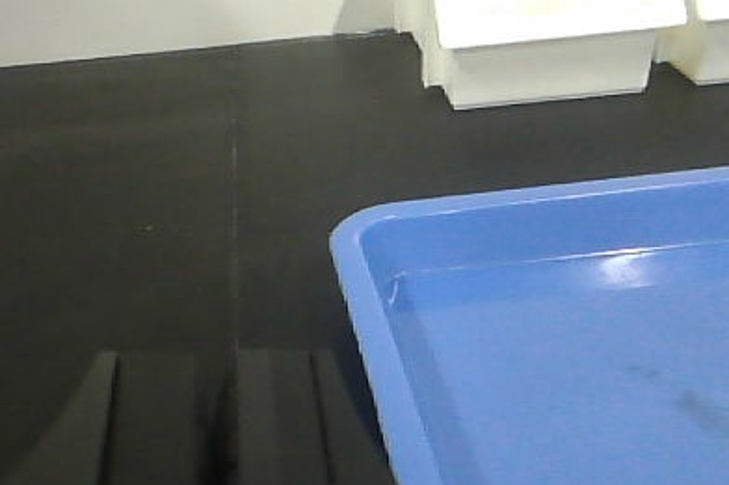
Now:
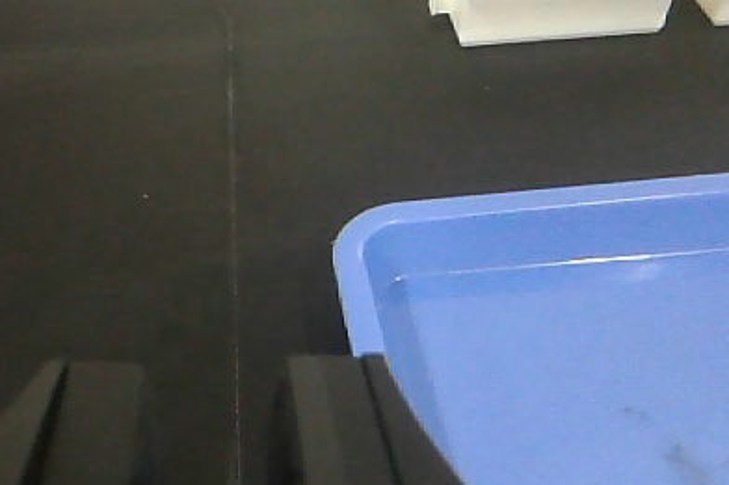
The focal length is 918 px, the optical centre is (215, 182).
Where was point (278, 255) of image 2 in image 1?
[278, 265]
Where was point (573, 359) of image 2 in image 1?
[577, 332]
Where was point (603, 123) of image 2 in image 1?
[594, 157]
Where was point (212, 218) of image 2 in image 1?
[215, 241]
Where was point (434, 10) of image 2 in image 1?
[427, 83]
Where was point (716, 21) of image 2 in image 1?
[698, 81]
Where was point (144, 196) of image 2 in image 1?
[148, 228]
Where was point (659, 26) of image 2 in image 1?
[643, 86]
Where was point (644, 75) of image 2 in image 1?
[631, 122]
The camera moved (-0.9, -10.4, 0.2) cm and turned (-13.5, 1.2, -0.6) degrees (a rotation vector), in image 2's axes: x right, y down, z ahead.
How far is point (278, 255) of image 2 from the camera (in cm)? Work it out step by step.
In image 1: (278, 265)
Lens distortion: small
With the camera's turn undone = (278, 265) rotated by (13.5, -1.2, 0.6) degrees = (259, 48)
Disparity in y = 48 − 255 = -207 px
Pixels from centre = 48 − 182 = -134 px
Depth = (focal length × move down − pixels from centre × move ahead) ÷ disparity = (918 × (-10.4) − (-134) × 0.2) ÷ (-207) = (-9547.2 − (-26.8)) ÷ (-207) = -9520.4 ÷ (-207) = 46.0 cm
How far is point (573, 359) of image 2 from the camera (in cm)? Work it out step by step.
In image 1: (577, 332)
Lens distortion: small
With the camera's turn undone = (577, 332) rotated by (13.5, -1.2, 0.6) degrees = (551, 118)
Disparity in y = 118 − 359 = -241 px
Pixels from centre = 118 − 182 = -64 px
Depth = (focal length × move down − pixels from centre × move ahead) ÷ disparity = (918 × (-10.4) − (-64) × 0.2) ÷ (-241) = (-9547.2 − (-12.8)) ÷ (-241) = -9534.4 ÷ (-241) = 39.6 cm
